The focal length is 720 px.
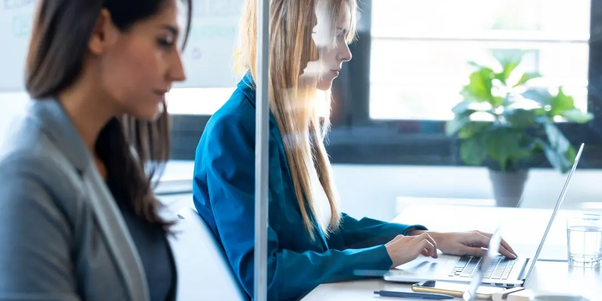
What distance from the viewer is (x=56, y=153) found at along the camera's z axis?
2.35ft

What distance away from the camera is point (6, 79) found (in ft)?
2.66

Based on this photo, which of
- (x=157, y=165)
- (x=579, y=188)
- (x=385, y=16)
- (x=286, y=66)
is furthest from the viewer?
(x=385, y=16)

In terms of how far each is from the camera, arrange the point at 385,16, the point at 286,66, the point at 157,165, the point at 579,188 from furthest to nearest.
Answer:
the point at 385,16 > the point at 579,188 > the point at 286,66 > the point at 157,165

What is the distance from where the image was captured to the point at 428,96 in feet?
7.82

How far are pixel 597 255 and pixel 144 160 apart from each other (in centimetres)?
107

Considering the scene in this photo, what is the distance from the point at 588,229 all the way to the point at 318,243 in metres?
0.58

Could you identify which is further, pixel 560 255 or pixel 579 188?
pixel 579 188

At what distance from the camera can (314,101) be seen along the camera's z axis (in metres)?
1.51

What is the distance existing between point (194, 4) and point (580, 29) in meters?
1.74

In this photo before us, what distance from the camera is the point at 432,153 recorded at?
7.79 feet

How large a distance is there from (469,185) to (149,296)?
5.23 ft

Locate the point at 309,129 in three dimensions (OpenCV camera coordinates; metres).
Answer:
(0.02, -0.05, 1.51)

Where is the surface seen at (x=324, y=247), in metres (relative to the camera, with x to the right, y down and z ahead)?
(0.05, 0.20, 1.48)

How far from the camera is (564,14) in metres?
2.30

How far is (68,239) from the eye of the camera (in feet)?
2.36

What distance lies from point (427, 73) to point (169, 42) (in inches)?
69.0

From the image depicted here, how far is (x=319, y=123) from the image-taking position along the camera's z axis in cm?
156

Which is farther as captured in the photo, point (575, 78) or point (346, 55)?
point (575, 78)

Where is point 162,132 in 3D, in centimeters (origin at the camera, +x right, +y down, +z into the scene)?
(-16, -2, 85)

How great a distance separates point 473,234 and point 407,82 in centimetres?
93

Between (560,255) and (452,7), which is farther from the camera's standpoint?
(452,7)

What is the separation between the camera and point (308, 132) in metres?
1.50
